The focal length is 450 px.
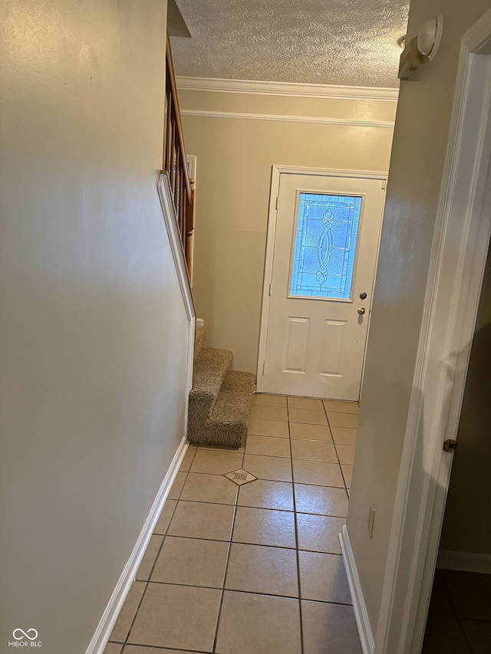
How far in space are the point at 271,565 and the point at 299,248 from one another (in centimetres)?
260

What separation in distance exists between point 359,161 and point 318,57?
3.13 feet

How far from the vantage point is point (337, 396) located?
13.8 ft

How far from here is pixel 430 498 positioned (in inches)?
53.2

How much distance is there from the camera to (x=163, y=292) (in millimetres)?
2227

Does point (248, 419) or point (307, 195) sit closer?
point (248, 419)

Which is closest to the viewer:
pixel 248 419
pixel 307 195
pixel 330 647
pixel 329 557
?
pixel 330 647

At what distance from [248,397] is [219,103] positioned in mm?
2422

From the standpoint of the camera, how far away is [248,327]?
13.5 ft

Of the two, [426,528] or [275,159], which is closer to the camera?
[426,528]

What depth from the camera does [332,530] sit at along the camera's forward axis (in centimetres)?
234

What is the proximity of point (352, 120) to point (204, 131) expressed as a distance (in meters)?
1.22

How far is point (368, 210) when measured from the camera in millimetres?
3848

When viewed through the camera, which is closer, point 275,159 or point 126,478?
point 126,478

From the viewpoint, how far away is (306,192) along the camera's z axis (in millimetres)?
3844

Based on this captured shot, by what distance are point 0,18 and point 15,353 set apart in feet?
2.01

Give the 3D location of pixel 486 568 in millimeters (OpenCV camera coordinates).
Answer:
(1115, 1117, 2094)

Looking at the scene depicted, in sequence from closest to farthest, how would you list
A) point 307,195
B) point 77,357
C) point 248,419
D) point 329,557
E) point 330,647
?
point 77,357, point 330,647, point 329,557, point 248,419, point 307,195

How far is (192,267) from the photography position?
4.02 metres

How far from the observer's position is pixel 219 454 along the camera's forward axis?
3.06m

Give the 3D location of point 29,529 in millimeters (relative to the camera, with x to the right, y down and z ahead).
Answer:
(-494, 464, 1037)

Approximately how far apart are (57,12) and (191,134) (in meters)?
2.93

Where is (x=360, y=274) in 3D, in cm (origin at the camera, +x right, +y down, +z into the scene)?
(101, -46, 396)
